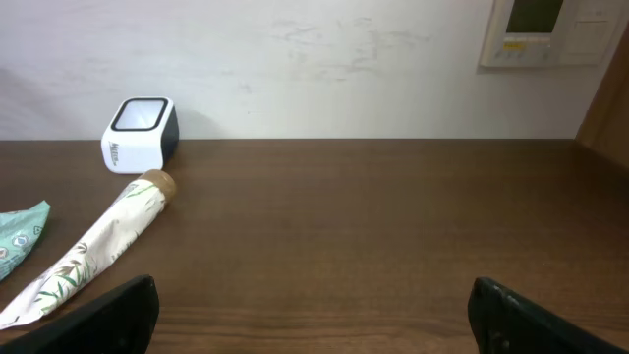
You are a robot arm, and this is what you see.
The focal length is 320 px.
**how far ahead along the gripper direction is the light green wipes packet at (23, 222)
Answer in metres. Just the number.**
0.212

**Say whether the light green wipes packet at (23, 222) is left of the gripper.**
Yes.

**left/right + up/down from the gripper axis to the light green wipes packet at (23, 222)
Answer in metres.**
0.309 left, 0.114 down

